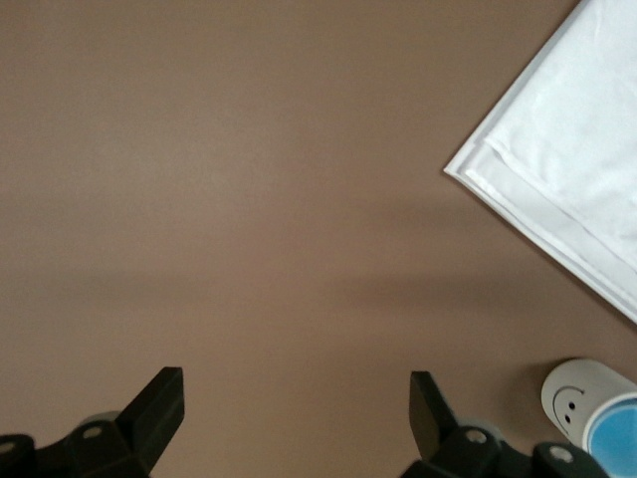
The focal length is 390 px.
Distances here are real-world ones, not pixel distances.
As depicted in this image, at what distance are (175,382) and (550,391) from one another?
0.445 metres

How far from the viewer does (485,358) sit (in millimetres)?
454

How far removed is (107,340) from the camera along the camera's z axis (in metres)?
0.462

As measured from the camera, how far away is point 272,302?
449 millimetres

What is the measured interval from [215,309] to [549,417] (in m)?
0.401

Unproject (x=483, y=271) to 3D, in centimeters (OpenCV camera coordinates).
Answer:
(18.5, 3.2, 44.0)

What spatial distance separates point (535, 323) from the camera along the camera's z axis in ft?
1.465

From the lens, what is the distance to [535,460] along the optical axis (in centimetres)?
9.8

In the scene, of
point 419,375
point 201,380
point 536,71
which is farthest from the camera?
point 201,380

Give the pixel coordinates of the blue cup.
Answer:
(617, 450)

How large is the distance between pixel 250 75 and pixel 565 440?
22.16 inches

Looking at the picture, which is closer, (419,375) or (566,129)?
(419,375)

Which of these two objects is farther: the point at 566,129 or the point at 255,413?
the point at 255,413

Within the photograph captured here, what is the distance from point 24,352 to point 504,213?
59.0cm

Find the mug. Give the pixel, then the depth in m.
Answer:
(575, 392), 0.399 m

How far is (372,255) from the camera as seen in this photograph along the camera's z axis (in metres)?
0.440

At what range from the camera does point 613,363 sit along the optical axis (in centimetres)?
44.8

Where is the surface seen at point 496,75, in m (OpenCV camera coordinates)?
(0.185, -0.178, 0.405)

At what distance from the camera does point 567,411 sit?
398 mm
